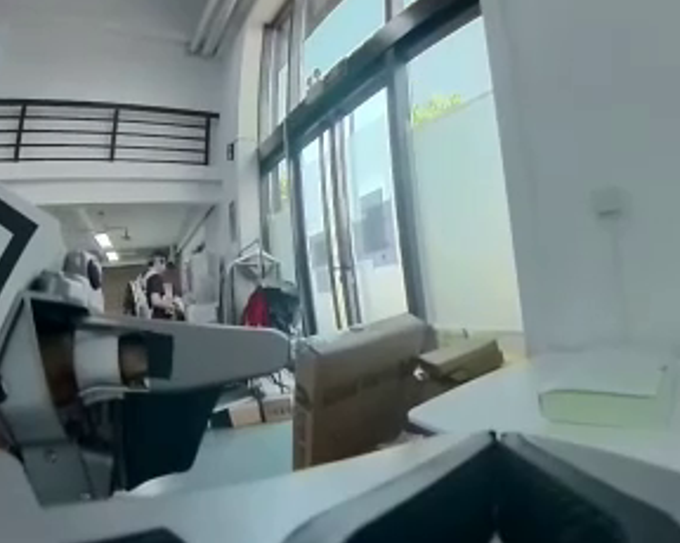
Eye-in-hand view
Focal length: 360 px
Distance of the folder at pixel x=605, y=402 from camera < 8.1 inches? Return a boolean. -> false
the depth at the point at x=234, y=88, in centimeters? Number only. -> 477.4
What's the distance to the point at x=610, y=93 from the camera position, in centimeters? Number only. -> 79.3
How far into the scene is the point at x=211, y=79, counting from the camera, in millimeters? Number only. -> 5569
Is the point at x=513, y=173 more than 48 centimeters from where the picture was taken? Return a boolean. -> true
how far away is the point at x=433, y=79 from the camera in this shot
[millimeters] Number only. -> 1988
